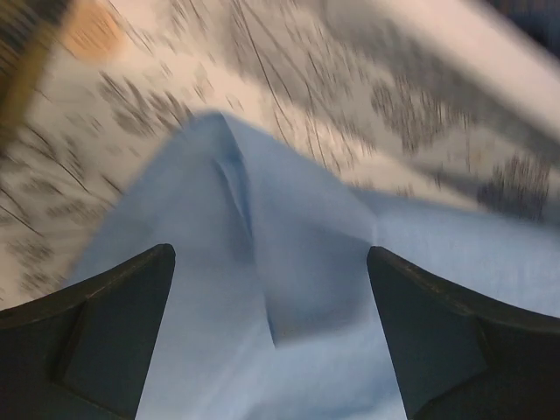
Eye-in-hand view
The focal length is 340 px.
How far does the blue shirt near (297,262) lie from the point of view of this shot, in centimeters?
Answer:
Somewhere near 18.6 centimeters.
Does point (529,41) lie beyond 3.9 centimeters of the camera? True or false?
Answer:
True.
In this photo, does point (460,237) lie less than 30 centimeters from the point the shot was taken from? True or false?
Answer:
True.
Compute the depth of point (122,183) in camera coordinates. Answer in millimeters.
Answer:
I'd estimate 167 millimeters.
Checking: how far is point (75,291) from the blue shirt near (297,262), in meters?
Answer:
That's roughly 0.115 meters.
